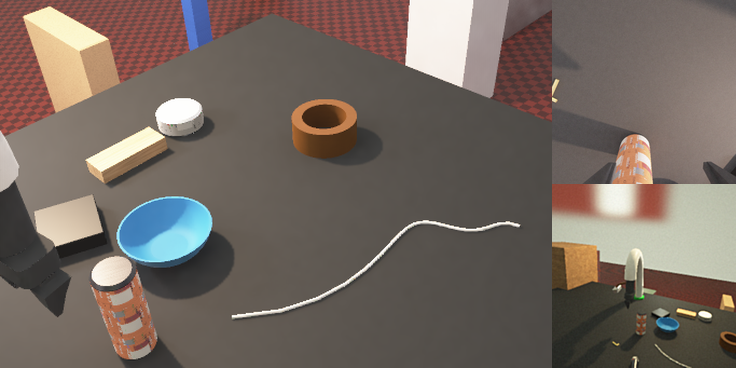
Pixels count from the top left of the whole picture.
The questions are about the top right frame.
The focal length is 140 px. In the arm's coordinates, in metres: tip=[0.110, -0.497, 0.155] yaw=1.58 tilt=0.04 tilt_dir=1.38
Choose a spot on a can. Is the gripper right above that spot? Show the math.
Can: at (633, 161)
Going straight down, the gripper lands at: (650, 105)
Error right in the picture ≈ -0.023 m
Error up in the picture ≈ -0.052 m
Picture right, in the arm's axes = (cos(yaw), sin(yaw)) = (cos(1.58), sin(1.58)) = (-0.009, 1.000)
Picture up, in the arm's axes = (-sin(yaw), cos(yaw)) = (-1.000, -0.009)
Move = error right * picture right + error up * picture up = -0.023 * (-0.009, 1.000) + (-0.052) * (-1.000, -0.009) = (0.052, -0.023) m
Goal = tip + move = (0.110, -0.497) + (0.052, -0.023) = (0.162, -0.520) m
Length of the move = sqrt(0.052^2 + (-0.023)^2) = 0.057 m
Lined up (within 0.02 m)? 0.057 >= 0.02, so no
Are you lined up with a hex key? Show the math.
Hex key: at (552, 91)
Going straight down, the gripper lands at: (650, 105)
Error right in the picture ≈ -0.155 m
Error up in the picture ≈ 0.024 m
Picture right, in the arm's axes = (cos(yaw), sin(yaw)) = (cos(1.58), sin(1.58)) = (-0.009, 1.000)
Picture up, in the arm's axes = (-sin(yaw), cos(yaw)) = (-1.000, -0.009)
Move = error right * picture right + error up * picture up = -0.155 * (-0.009, 1.000) + 0.024 * (-1.000, -0.009) = (-0.023, -0.155) m
Goal = tip + move = (0.110, -0.497) + (-0.023, -0.155) = (0.087, -0.652) m
Length of the move = sqrt((-0.023)^2 + (-0.155)^2) = 0.157 m
Lined up (within 0.02 m)? 0.157 >= 0.02, so no
